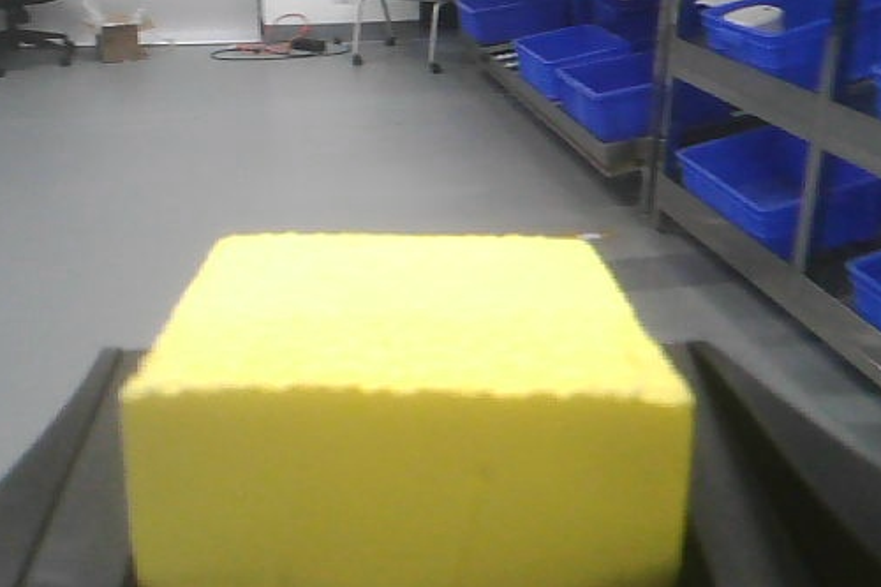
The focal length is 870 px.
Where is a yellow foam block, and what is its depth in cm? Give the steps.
Pixel: (406, 427)
Edges: (122, 425), (693, 425)
Apparent span = 693 - 122 = 571 px
True span: about 4.8 cm
Distance = focal length * true span / apparent span = 870 * 4.8 / 571 = 7.3 cm
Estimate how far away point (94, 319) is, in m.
2.10
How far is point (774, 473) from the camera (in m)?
0.08
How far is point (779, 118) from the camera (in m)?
1.95
